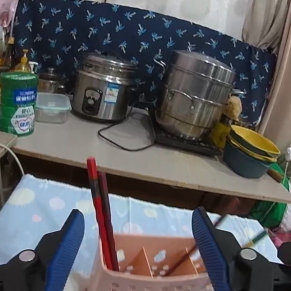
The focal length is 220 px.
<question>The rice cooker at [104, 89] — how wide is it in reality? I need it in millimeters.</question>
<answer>About 226 mm.</answer>
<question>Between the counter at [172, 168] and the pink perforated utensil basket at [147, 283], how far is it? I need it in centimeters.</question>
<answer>About 51.7 cm.</answer>
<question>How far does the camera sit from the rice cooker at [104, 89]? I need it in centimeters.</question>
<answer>About 80.8 cm.</answer>
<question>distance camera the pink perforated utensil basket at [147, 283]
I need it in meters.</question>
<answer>About 0.207 m.</answer>
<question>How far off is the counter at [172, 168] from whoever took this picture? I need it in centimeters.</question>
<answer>About 70.5 cm.</answer>
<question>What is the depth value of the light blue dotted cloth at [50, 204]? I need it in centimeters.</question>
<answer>About 43.9 cm.</answer>
